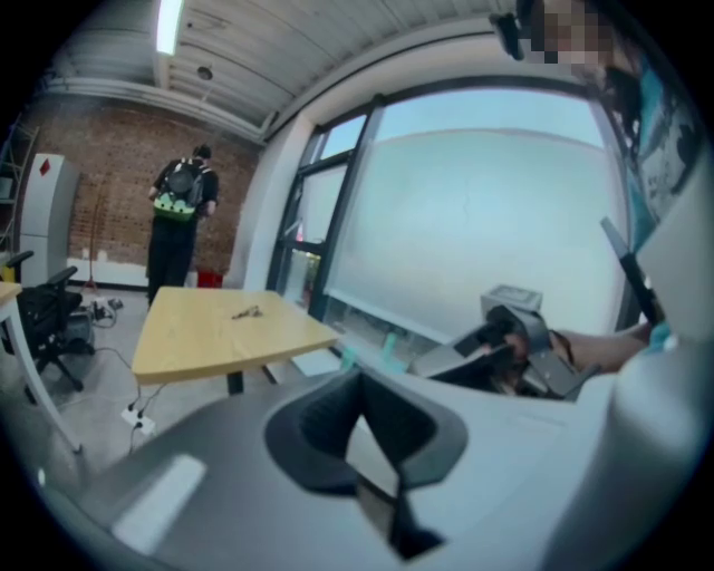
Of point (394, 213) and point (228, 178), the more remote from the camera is point (228, 178).
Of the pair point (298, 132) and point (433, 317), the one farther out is point (298, 132).
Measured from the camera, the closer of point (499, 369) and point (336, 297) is point (499, 369).
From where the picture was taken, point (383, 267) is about 1004 mm away.
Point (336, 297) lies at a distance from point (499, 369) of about 1141 mm.
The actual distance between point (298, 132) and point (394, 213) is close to 1642 mm.
